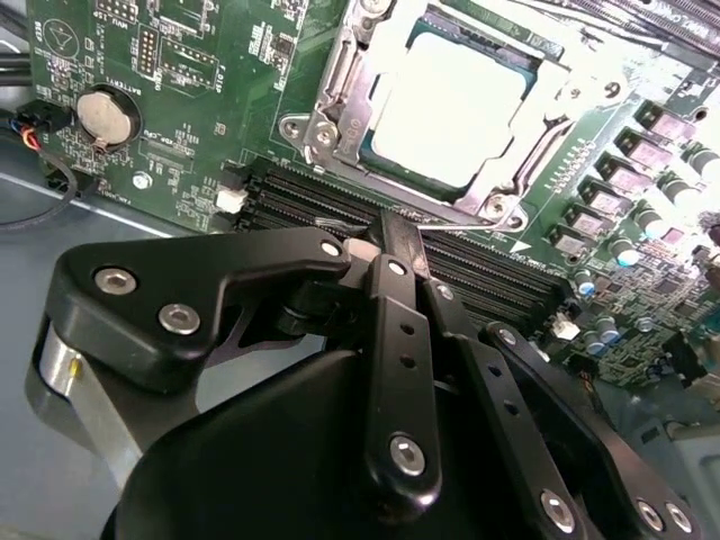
Say the depth of the green motherboard at x=191, y=69.
Answer: Around 15.7 cm
closer to camera: the spot at pixel x=169, y=434 or the spot at pixel x=560, y=79?
Answer: The spot at pixel x=169, y=434
Distance of the spot at pixel x=290, y=105 from the lens?
Answer: Around 16.1 cm
